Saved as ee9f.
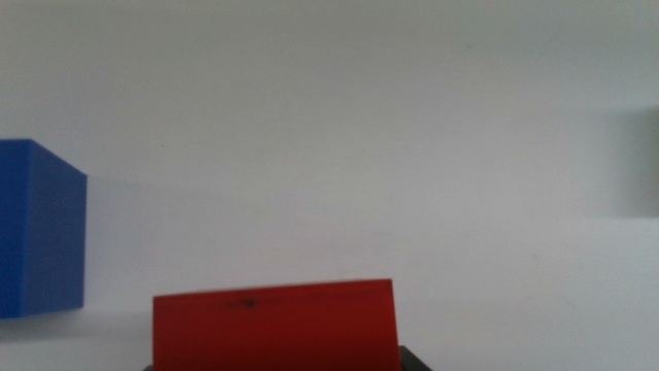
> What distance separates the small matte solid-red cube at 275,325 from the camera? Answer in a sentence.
The z-distance from the camera to the small matte solid-red cube at 275,325 is 9.4 cm.
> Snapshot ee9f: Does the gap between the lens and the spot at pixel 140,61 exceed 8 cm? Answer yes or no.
Yes.
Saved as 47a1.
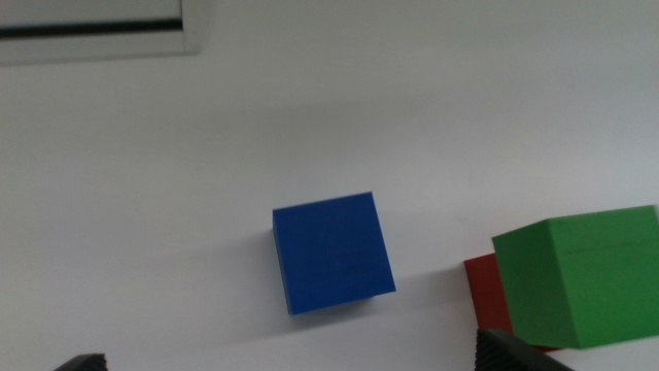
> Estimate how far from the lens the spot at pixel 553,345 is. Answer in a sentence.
The spot at pixel 553,345 is at a depth of 18.3 cm.
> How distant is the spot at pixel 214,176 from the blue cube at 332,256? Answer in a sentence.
As the crow flies, the blue cube at 332,256 to the spot at pixel 214,176 is 9.9 cm.
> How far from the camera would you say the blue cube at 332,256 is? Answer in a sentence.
The blue cube at 332,256 is at a depth of 21.6 cm.
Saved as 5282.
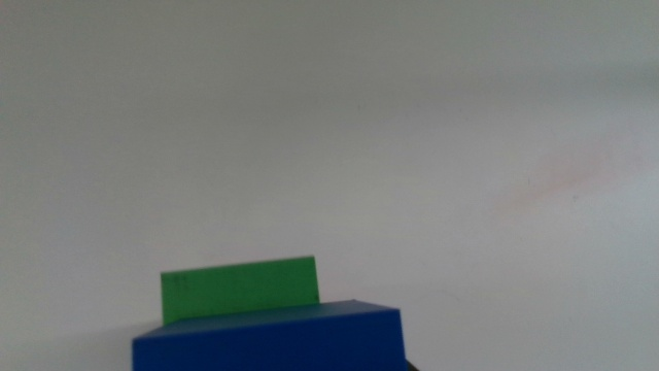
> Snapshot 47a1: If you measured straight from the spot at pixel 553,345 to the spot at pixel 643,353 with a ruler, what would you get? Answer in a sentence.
Measured point to point, the spot at pixel 553,345 and the spot at pixel 643,353 are 11.9 cm apart.
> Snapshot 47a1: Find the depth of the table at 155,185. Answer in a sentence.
From the lens, the table at 155,185 is about 27.2 cm away.
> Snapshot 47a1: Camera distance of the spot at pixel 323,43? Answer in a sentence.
The range from the camera to the spot at pixel 323,43 is 29.3 cm.
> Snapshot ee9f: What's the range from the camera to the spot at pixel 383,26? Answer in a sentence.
Measured from the camera, the spot at pixel 383,26 is 18.5 cm away.
